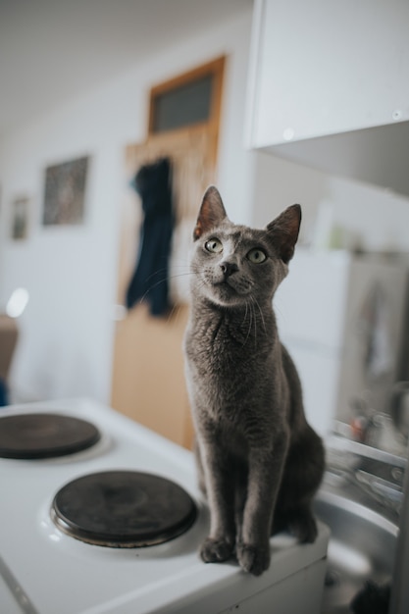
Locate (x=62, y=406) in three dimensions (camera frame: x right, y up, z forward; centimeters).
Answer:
(-37, -26, 107)

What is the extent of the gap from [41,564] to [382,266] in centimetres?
190

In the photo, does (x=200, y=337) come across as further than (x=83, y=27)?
No

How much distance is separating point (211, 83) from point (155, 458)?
2240mm

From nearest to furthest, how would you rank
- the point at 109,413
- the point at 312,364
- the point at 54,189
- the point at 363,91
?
the point at 363,91, the point at 109,413, the point at 312,364, the point at 54,189

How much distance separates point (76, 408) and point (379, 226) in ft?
6.16

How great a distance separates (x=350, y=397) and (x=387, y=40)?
1.66 metres

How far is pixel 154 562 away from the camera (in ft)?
1.73

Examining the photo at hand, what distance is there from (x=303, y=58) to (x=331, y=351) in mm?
1478

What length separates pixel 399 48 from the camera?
476mm

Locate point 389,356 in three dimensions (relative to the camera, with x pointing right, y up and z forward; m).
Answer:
(0.92, -0.25, 2.04)

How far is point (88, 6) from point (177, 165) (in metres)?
1.55

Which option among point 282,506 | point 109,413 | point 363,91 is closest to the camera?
point 363,91

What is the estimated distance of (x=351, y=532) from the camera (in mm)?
782

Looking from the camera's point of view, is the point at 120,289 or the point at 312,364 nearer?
the point at 312,364

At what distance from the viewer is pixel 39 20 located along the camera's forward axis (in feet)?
7.74

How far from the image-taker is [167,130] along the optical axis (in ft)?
8.79

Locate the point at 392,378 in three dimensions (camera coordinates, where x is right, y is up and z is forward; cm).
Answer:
(94, -36, 206)

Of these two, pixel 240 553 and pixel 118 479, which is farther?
pixel 118 479

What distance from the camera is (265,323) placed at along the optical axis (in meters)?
0.55

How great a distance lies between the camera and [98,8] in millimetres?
2197

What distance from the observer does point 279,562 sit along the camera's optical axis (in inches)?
21.8

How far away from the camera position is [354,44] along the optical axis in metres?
0.52
